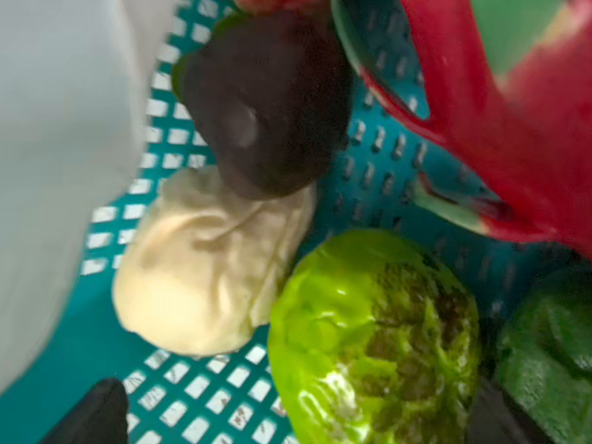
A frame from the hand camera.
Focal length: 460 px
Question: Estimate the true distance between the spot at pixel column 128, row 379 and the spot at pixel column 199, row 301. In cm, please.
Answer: Around 5.4 cm.

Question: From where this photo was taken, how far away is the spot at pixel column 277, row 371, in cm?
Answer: 15.9 cm from the camera.

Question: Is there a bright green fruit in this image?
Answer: yes

